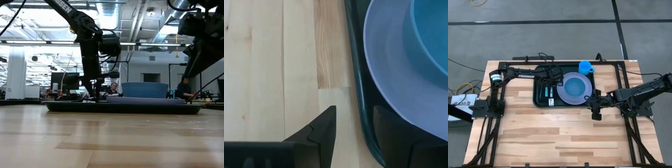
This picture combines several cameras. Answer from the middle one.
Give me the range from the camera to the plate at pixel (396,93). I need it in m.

0.193

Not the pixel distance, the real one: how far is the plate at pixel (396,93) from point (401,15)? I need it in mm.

119

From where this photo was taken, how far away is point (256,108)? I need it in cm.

19.4

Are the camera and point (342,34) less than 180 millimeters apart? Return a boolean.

False

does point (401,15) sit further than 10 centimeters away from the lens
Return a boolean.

True

